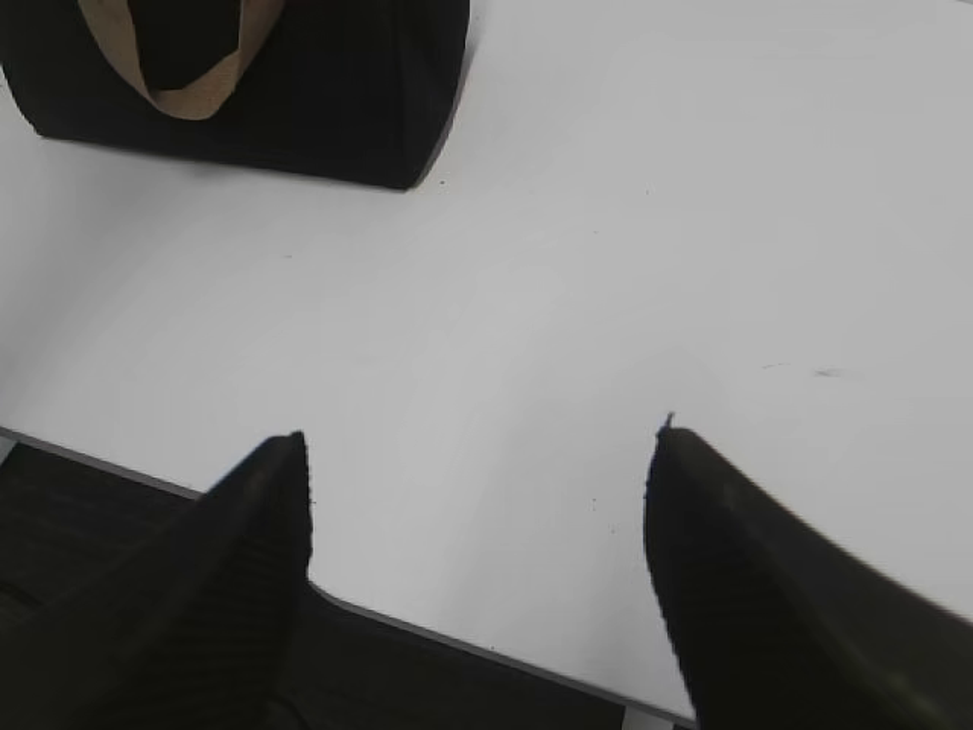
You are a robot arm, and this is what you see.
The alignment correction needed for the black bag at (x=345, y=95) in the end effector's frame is 67 mm to the left and 26 mm up.
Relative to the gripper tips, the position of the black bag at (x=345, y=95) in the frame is higher.
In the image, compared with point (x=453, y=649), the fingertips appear higher.
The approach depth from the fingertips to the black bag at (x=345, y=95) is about 320 mm.
